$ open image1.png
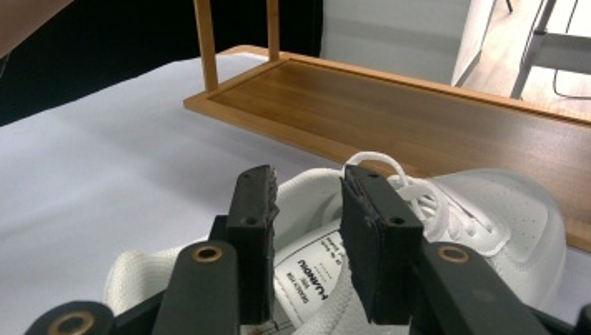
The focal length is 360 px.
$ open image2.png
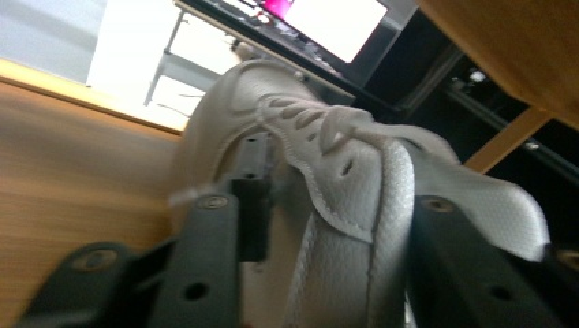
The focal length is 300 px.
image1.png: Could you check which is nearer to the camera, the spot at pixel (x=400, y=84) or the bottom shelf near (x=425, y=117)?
the bottom shelf near (x=425, y=117)

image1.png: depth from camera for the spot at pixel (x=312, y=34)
209.4 cm

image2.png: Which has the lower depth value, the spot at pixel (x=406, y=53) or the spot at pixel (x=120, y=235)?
the spot at pixel (x=120, y=235)

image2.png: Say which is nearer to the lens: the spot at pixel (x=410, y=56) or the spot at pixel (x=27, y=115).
the spot at pixel (x=27, y=115)

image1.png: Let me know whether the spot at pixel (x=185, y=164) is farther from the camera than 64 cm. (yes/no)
no

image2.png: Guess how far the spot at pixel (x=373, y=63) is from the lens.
149.3 cm

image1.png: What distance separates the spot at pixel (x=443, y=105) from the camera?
45.0 cm

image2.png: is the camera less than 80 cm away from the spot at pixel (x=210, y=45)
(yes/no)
no

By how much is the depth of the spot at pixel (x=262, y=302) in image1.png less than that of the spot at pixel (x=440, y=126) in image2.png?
120.4 cm

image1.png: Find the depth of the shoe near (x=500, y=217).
20.1 cm

